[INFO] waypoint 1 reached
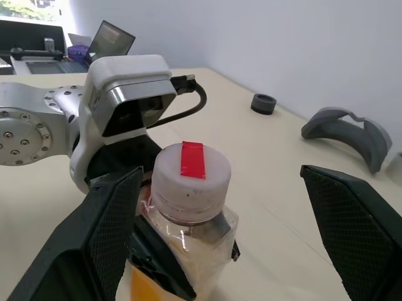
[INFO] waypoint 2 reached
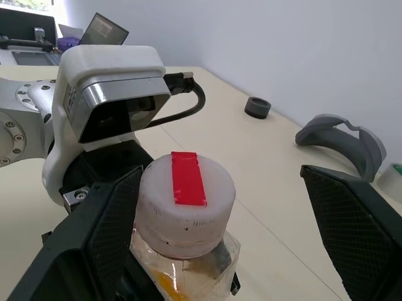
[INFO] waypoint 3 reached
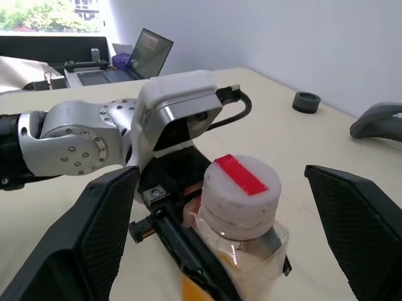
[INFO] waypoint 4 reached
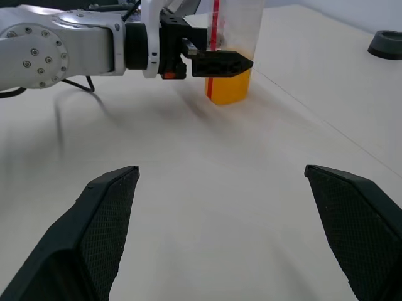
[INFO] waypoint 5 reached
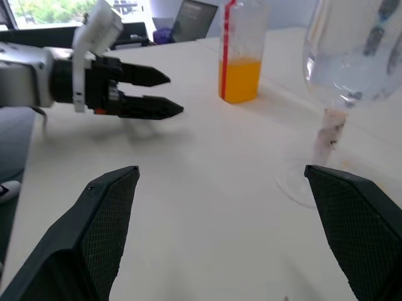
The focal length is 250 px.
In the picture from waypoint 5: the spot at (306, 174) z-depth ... 4.0 inches.
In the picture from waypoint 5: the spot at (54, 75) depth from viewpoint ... 10.4 inches.
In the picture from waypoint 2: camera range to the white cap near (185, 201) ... 3.7 inches.
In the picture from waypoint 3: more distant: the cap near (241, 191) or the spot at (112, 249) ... The cap near (241, 191).
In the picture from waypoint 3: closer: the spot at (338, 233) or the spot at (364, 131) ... The spot at (338, 233).
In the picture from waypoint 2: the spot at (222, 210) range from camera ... 3.7 inches.
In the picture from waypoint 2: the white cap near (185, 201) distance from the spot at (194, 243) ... 0.7 inches.
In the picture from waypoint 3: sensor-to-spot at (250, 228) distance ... 5.1 inches.
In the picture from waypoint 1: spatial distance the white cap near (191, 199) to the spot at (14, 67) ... 41.0 inches.
